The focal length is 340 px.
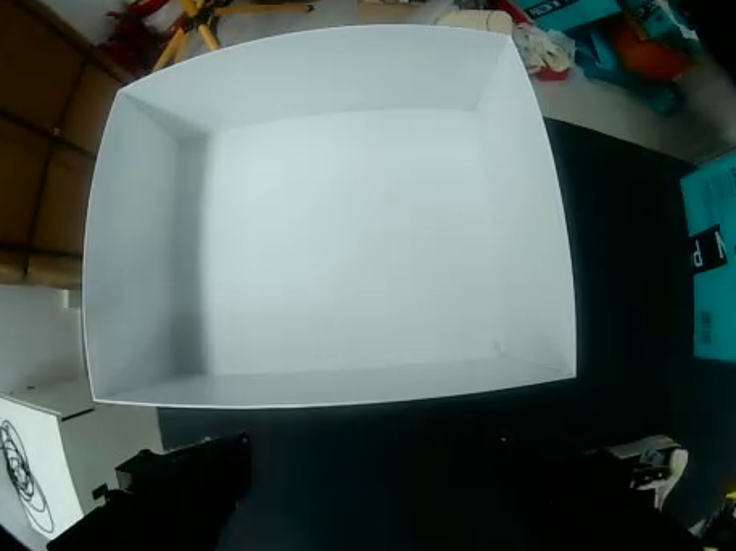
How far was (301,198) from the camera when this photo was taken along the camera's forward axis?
1.167 feet

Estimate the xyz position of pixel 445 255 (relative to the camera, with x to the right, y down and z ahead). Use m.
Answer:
(0.080, -0.022, 0.347)

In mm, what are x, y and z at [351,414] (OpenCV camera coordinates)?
(-17, 143, 330)

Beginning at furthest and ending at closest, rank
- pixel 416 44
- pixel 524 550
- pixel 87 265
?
pixel 524 550 → pixel 416 44 → pixel 87 265

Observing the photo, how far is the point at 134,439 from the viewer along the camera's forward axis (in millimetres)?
666

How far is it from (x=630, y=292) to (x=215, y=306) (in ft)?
1.654

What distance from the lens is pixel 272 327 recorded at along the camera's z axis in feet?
1.118

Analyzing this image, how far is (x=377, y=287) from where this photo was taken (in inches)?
13.55

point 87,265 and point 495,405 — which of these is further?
point 495,405

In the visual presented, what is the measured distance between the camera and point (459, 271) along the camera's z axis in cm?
34.5

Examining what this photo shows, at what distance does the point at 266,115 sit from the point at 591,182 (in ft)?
1.332

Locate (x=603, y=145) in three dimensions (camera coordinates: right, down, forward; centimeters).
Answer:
(32.3, -19.3, 36.6)

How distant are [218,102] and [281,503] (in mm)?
455

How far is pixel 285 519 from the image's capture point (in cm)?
31.5

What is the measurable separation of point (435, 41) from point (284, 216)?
0.769 feet

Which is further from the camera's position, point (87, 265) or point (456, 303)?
point (456, 303)

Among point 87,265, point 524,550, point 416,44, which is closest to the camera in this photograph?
point 87,265

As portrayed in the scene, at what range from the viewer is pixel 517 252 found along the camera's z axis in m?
0.291

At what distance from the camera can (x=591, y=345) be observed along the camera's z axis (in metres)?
0.335

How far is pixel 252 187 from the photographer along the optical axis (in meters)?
0.358

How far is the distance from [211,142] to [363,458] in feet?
1.343

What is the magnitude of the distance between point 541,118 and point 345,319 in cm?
26.1
